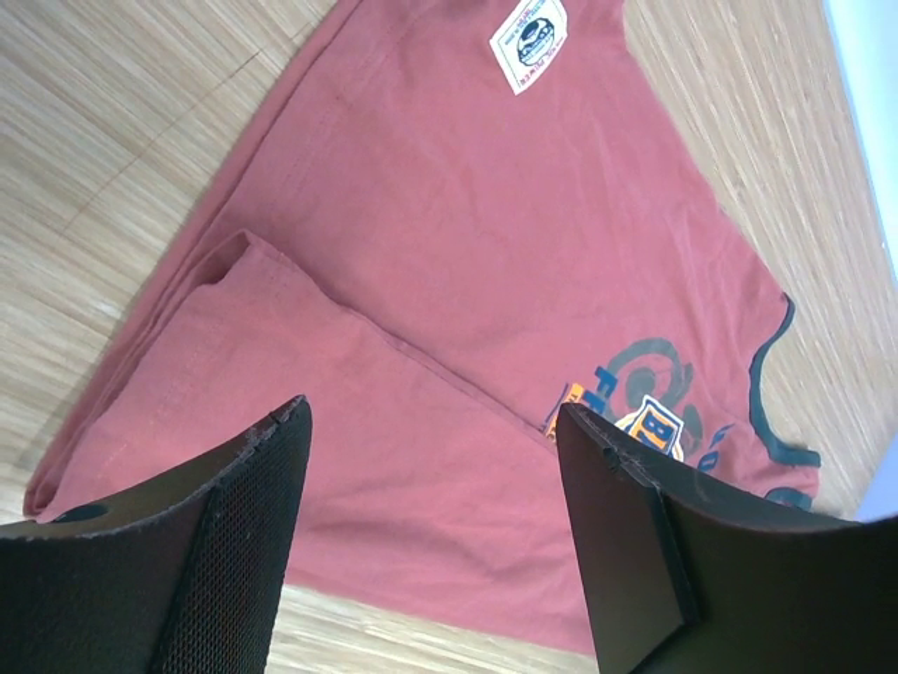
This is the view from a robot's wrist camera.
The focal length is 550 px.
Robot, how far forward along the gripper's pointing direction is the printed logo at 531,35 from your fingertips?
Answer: About 22.4 centimeters.
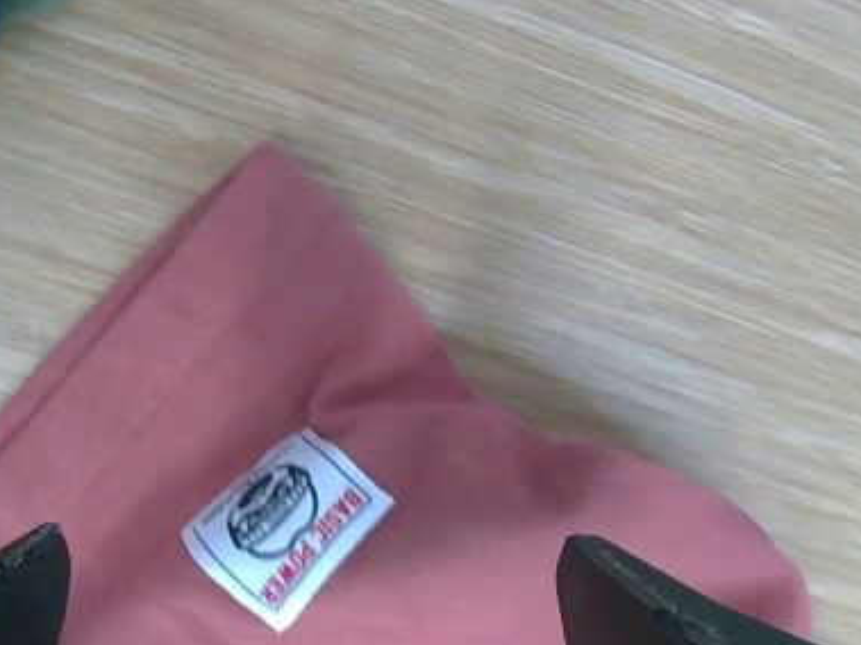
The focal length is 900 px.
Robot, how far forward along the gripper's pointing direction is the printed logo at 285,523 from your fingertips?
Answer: About 4.6 centimeters.
